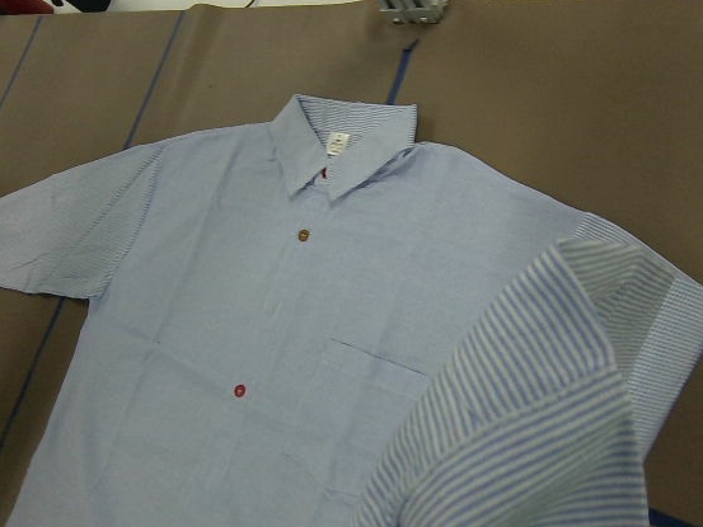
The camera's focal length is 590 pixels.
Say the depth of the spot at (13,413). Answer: 76.6 centimetres.
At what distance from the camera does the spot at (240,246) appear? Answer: 64.4 centimetres.
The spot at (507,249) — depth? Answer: 48.3 centimetres.
